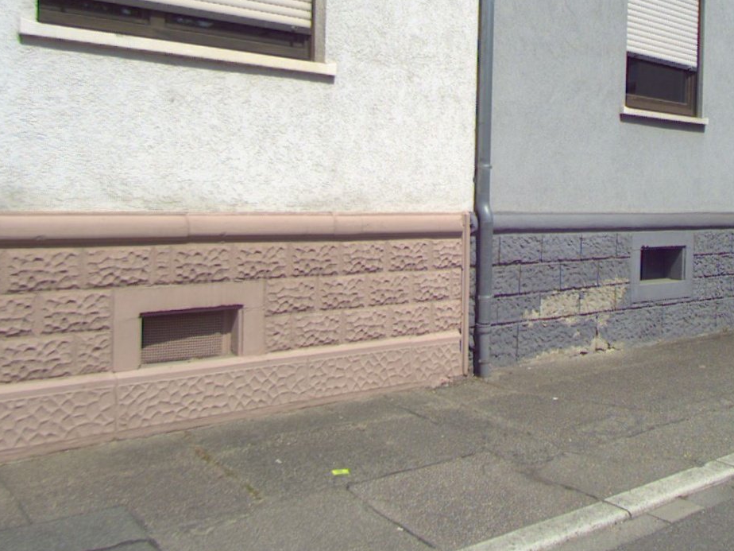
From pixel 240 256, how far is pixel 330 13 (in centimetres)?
169

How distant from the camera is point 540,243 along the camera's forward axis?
6.49m

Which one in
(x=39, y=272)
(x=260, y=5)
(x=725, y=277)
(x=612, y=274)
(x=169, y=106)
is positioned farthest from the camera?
(x=725, y=277)

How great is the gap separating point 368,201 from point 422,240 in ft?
1.69

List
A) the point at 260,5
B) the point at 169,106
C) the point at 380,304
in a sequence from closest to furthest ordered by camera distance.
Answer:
the point at 169,106, the point at 260,5, the point at 380,304

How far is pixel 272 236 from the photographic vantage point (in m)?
5.17

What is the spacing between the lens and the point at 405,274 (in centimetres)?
577

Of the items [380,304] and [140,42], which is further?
[380,304]

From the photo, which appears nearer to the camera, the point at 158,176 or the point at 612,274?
the point at 158,176

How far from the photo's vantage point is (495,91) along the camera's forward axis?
613 cm

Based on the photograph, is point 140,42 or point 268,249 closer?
point 140,42

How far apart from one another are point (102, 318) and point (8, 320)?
0.46 m

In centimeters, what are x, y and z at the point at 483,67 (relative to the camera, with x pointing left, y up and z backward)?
(-91, 156, -601)

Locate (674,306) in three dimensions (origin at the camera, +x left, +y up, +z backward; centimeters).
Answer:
(-305, -31, -762)

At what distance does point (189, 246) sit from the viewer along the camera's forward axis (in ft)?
16.0

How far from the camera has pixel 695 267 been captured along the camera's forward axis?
7.81 m

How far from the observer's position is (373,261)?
18.4ft

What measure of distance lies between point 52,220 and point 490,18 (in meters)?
3.39

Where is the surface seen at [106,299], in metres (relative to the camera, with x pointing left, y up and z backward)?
(1.45, -0.12, -4.66)

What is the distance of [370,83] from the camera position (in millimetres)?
5514

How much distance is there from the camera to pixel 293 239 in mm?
5256

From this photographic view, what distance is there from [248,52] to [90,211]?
1323mm

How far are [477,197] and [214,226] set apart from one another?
7.20 feet
